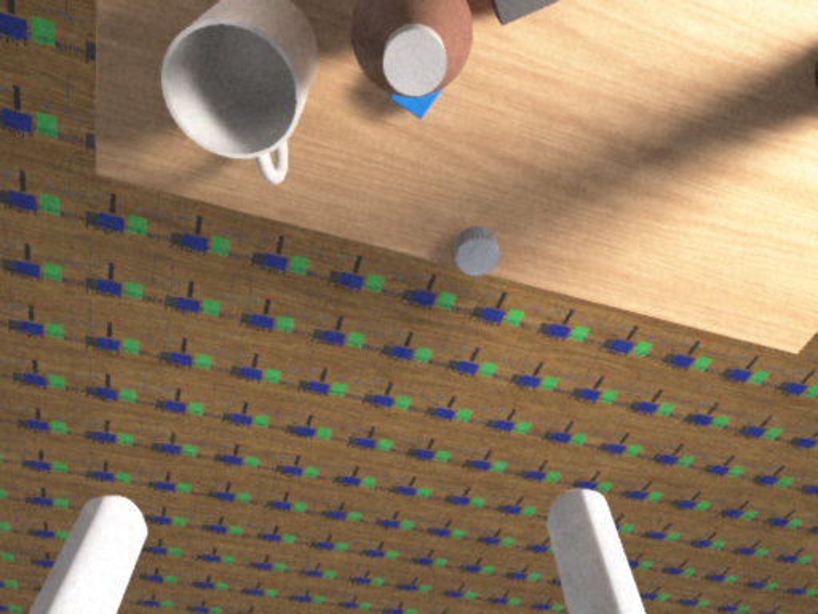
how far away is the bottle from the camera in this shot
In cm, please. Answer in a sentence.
The camera is 28.1cm from the bottle.
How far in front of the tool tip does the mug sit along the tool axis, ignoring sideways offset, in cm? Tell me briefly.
Roughly 42.3cm.
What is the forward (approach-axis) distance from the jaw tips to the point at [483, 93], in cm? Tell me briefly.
Roughly 42.7cm ahead of the tips.
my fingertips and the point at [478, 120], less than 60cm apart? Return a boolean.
True
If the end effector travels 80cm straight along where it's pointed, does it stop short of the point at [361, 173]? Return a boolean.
False
